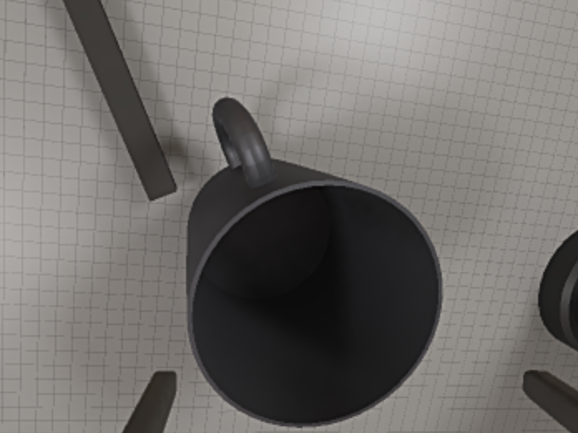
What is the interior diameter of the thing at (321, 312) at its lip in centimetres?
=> 8
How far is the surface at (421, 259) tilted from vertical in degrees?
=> 0
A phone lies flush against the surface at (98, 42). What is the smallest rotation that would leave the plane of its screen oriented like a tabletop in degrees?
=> 0
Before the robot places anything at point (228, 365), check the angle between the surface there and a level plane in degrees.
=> 89
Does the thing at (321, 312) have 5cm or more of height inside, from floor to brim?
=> yes
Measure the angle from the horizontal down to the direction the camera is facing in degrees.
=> 72
